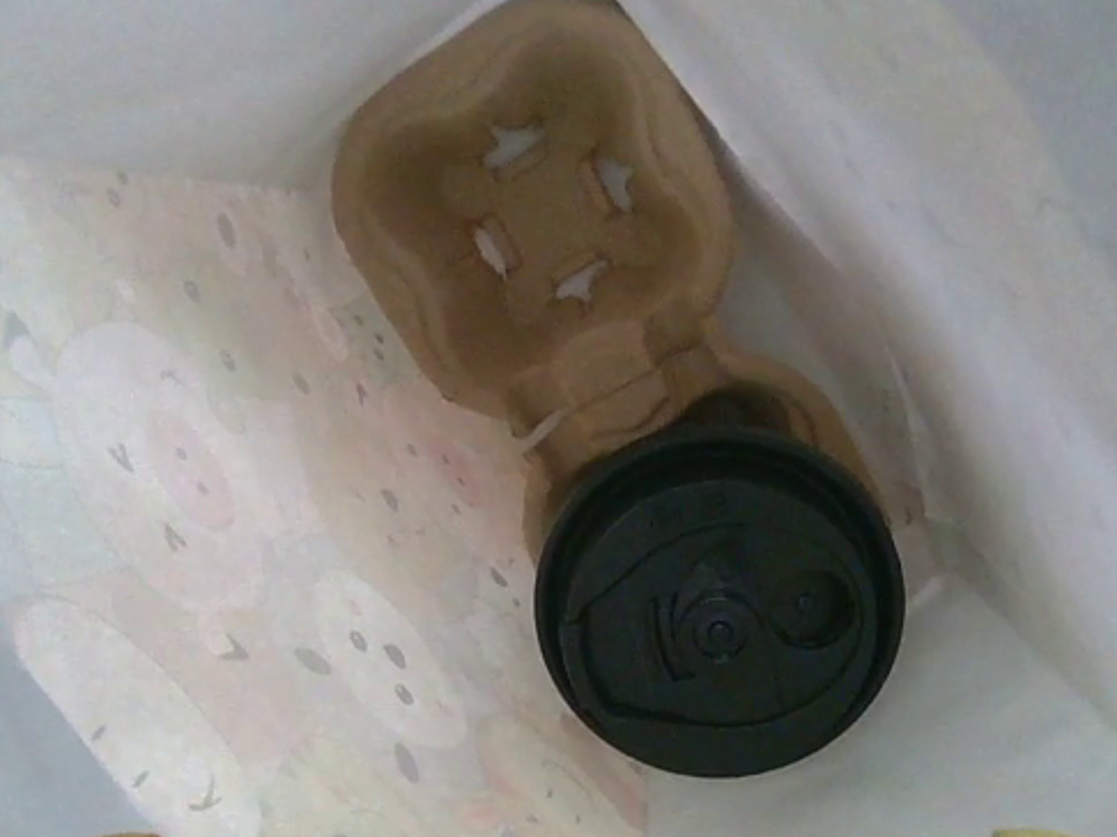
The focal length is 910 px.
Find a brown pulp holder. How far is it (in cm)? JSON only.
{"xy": [548, 281], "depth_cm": 30.7}
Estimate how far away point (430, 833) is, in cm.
18.3
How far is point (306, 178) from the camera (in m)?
0.271
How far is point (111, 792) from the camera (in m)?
0.131
